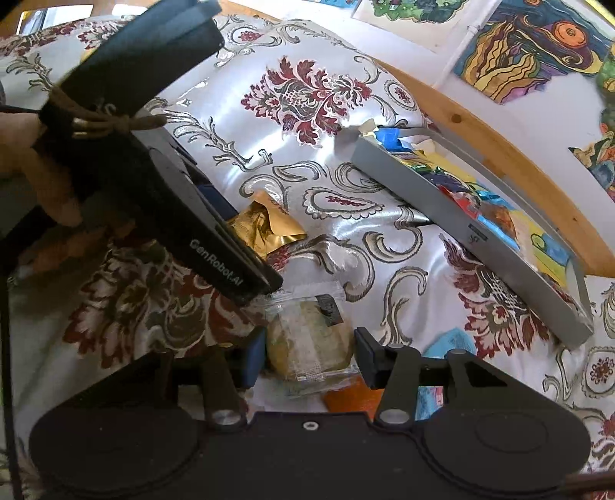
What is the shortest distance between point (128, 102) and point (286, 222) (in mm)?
167

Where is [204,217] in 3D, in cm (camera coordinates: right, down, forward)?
(-4.6, -2.0, 11.7)

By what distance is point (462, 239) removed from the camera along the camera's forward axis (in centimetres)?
26.5

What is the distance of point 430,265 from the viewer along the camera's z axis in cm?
23.5

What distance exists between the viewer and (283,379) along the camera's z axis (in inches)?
4.84

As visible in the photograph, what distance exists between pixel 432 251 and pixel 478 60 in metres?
0.506

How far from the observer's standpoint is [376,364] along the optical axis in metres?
0.097

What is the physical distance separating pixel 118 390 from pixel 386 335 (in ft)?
0.585

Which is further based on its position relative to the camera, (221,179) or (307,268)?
(221,179)

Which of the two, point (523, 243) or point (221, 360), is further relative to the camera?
point (523, 243)

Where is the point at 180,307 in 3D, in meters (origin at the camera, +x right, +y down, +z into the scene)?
(-0.077, 0.026, 0.155)

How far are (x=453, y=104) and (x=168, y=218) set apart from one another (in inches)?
21.26

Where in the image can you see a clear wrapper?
(307, 342)

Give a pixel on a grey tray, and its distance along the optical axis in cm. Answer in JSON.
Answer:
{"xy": [441, 215], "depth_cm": 27.2}

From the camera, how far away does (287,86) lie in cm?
33.4

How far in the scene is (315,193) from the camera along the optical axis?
264mm

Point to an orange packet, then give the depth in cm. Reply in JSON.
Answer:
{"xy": [349, 396], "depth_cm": 15.4}

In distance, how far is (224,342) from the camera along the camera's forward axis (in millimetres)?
152

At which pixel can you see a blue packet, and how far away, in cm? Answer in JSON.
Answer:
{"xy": [449, 342], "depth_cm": 20.4}

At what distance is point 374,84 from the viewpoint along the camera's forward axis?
1.248 feet

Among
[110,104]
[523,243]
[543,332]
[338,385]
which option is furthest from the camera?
[523,243]

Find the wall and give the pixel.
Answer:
[518, 46]
